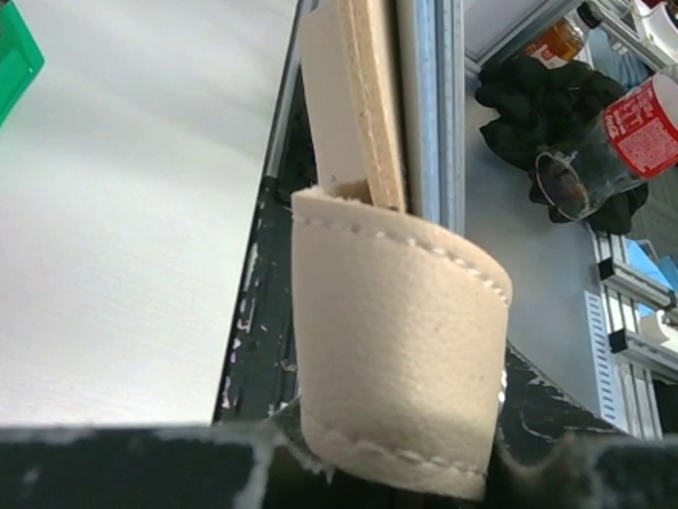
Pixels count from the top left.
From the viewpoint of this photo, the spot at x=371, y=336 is 7.0 centimeters away.
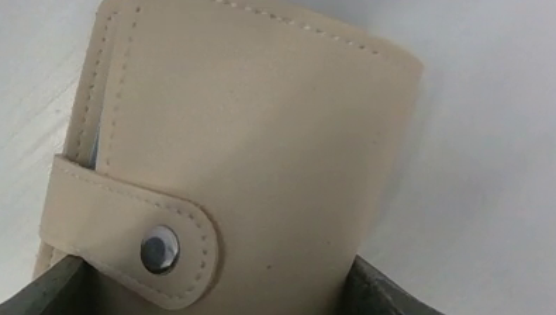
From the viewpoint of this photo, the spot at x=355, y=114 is 12.4 centimeters away.
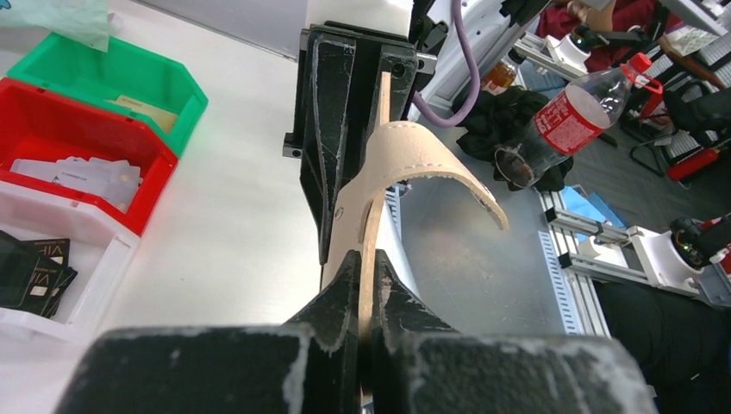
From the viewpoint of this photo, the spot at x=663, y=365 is 77.1 centimeters away.
